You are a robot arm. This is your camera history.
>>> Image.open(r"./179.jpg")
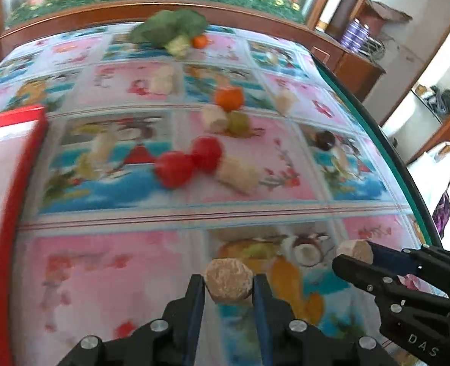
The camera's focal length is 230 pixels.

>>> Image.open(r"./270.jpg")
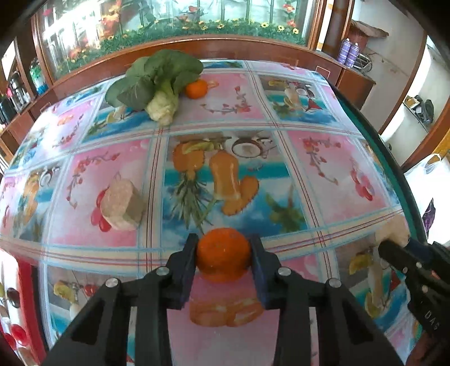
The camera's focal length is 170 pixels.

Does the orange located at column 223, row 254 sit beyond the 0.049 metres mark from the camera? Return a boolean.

true

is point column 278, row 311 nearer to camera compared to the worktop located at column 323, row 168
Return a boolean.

true

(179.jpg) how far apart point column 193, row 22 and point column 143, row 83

approximately 0.175 metres

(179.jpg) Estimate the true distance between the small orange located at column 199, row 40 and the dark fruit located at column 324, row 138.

approximately 0.299 metres

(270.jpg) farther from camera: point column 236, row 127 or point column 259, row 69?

point column 259, row 69

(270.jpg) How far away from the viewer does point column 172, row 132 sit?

approximately 0.187 metres

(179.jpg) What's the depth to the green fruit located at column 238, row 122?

approximately 0.242 metres

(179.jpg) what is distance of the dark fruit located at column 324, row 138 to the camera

approximately 0.273 metres

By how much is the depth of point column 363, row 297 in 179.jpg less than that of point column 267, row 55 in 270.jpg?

0.608 metres

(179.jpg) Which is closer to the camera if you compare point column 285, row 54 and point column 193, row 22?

point column 193, row 22

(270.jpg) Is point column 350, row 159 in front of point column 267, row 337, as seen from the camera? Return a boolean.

false

